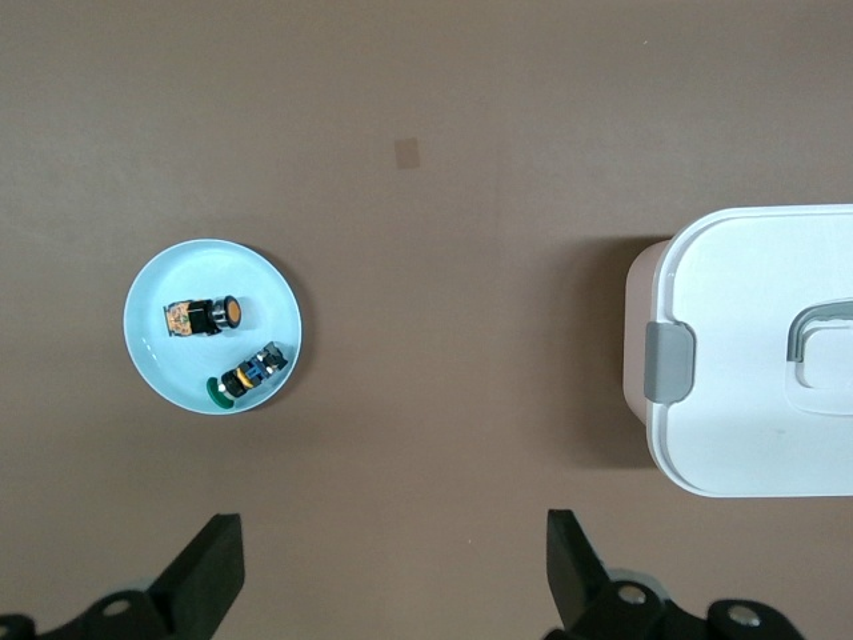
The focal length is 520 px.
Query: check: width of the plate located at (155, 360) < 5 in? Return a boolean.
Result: False
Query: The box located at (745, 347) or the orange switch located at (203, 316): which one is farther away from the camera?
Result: The orange switch is the more distant one.
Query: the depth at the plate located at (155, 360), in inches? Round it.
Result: Roughly 22 in from the viewpoint.
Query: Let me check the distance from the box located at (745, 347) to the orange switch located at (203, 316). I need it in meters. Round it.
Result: Estimated: 0.50 m.
